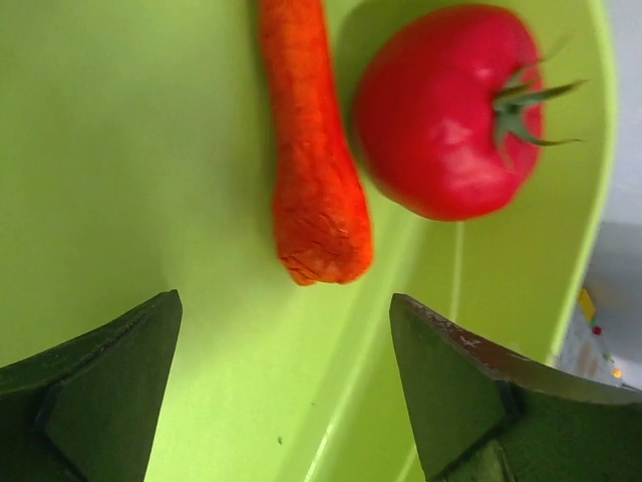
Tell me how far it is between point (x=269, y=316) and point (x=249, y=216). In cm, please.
Looks like 4.5 centimetres.
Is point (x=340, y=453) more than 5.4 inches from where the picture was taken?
yes
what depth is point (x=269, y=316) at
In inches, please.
7.3 inches, roughly.
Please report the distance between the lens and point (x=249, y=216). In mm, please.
It's roughly 171 millimetres from the lens.
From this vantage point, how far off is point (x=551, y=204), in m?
It's 0.204 metres away.
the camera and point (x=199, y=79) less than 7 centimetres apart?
no
